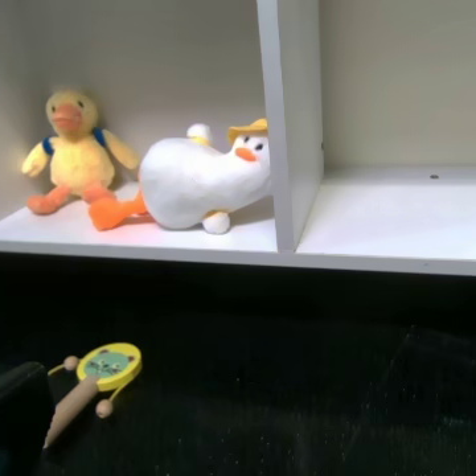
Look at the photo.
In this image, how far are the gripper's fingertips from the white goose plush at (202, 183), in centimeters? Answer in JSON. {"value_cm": 25.9}
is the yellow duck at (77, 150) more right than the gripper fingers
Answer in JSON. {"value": false}
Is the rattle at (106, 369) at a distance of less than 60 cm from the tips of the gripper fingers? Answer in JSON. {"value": true}
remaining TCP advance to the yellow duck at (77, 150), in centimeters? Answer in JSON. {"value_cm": 36.3}
